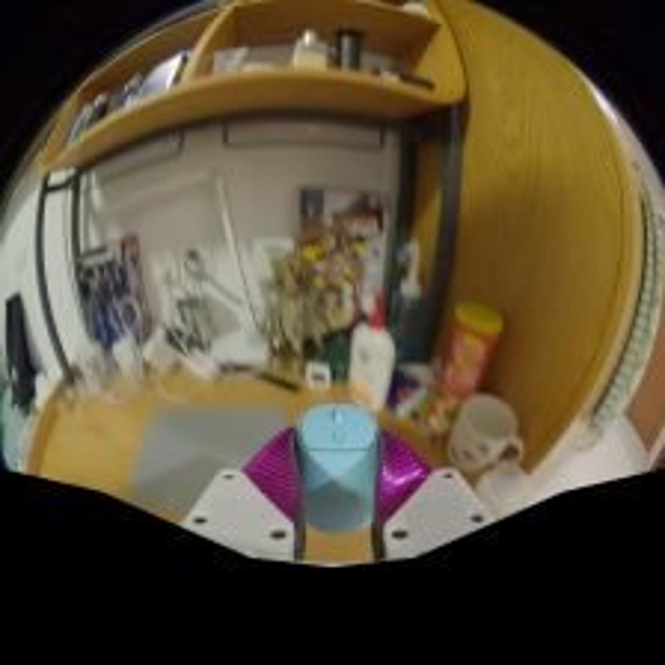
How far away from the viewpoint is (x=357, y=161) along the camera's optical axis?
0.509m

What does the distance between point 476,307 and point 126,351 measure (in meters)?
0.703

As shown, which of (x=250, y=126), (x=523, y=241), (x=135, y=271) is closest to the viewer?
(x=523, y=241)

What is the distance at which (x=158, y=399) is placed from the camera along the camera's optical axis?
41.9 cm

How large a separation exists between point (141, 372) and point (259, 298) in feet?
1.128

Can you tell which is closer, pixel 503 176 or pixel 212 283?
pixel 503 176

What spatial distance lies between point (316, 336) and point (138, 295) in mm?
469

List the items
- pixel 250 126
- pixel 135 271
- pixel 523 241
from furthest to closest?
1. pixel 135 271
2. pixel 250 126
3. pixel 523 241

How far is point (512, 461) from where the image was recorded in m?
0.276

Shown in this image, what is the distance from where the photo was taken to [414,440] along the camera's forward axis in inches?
14.81

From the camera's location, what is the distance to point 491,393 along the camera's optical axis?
0.361 metres

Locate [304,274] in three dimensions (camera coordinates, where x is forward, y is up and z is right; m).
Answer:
(0.505, 0.113, -0.057)

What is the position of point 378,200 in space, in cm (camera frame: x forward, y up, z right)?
(49.5, 27.8, 9.6)

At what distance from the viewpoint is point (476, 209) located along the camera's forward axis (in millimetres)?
348

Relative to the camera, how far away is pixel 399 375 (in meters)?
0.482

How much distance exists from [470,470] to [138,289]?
0.784 meters

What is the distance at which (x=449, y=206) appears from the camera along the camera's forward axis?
1.267ft

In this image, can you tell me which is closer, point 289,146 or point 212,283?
point 289,146

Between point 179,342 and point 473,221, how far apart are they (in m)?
0.592

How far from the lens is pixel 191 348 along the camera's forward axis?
0.484m

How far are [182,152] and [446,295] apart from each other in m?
0.659

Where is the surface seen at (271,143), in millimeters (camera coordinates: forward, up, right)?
(446, 411, -134)

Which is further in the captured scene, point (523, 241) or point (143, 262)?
point (143, 262)
